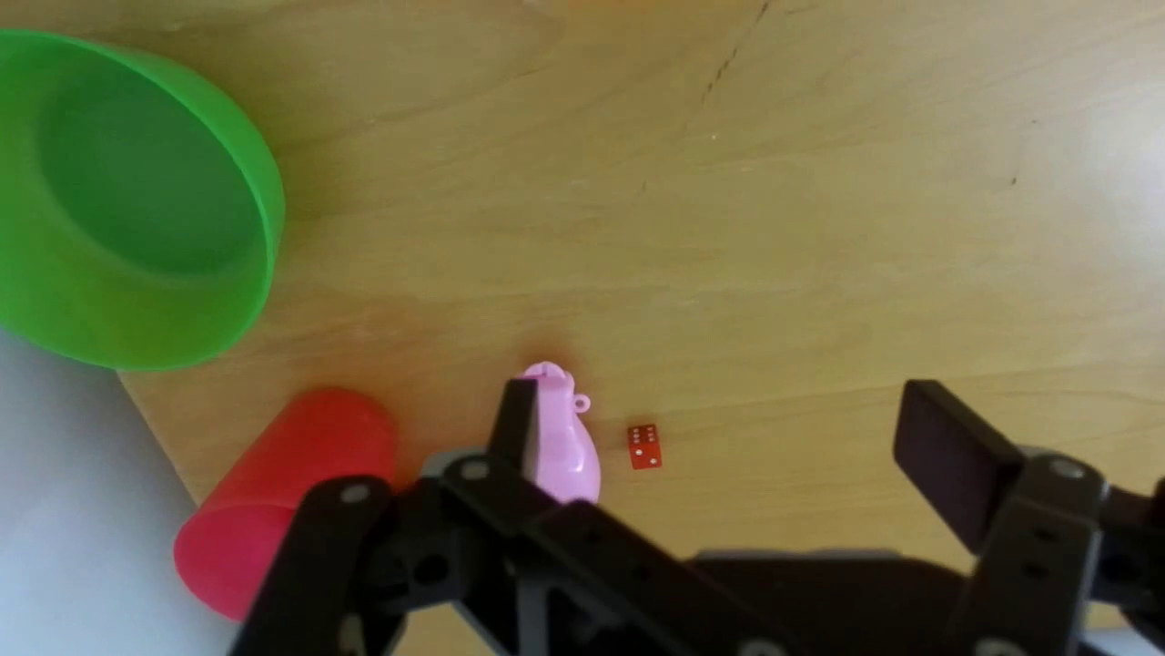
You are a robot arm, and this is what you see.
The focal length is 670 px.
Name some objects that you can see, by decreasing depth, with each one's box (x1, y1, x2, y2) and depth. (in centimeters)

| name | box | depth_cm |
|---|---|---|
| red die | [628, 425, 663, 470] | 32.5 |
| green plastic bowl | [0, 30, 285, 370] | 27.0 |
| red plastic cup | [174, 388, 396, 621] | 25.0 |

